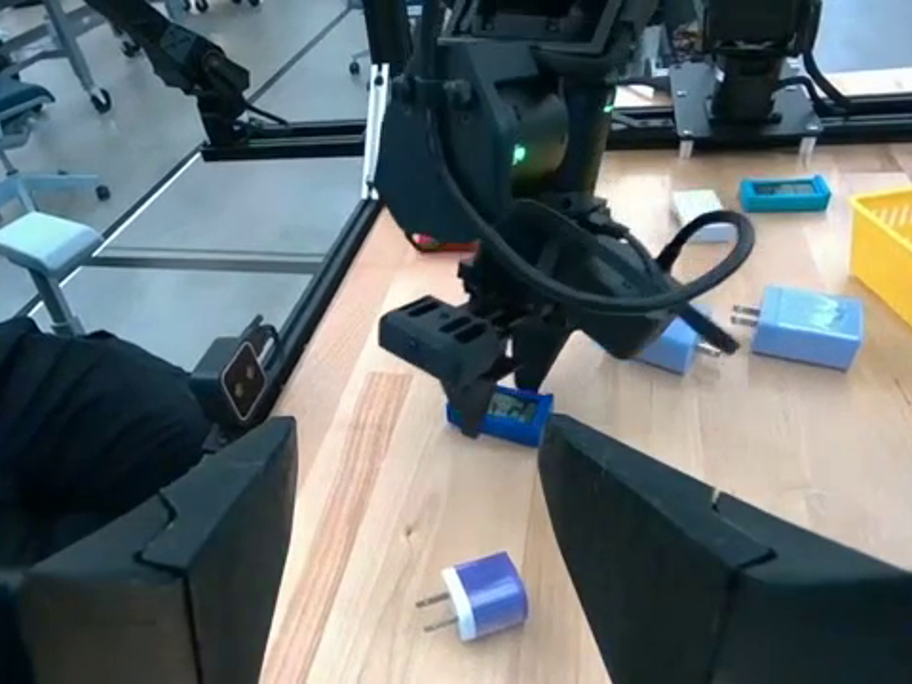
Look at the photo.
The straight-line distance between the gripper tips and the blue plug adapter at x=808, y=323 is 0.385m.
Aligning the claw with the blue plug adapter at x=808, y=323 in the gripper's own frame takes 0.266m right and 0.071m down.
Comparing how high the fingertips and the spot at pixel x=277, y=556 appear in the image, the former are higher.
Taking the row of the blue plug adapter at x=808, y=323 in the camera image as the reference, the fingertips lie below it.
